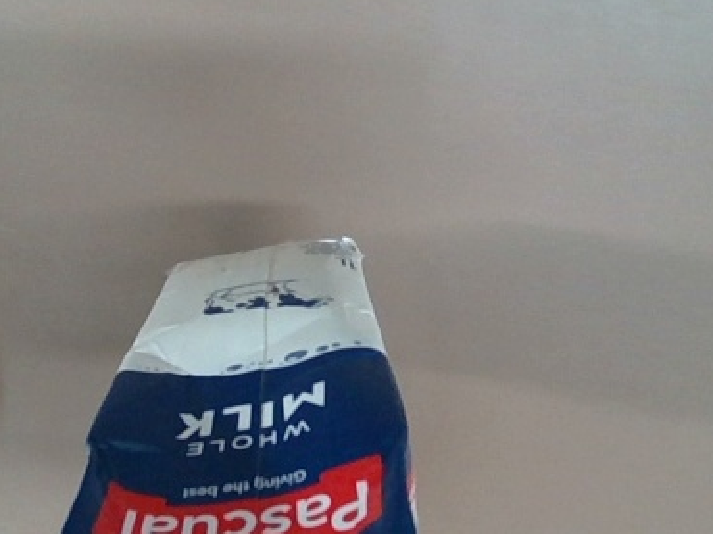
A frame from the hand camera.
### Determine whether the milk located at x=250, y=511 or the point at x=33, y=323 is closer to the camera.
the milk located at x=250, y=511

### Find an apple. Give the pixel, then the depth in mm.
no apple in view

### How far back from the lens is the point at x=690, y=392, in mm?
about 427 mm

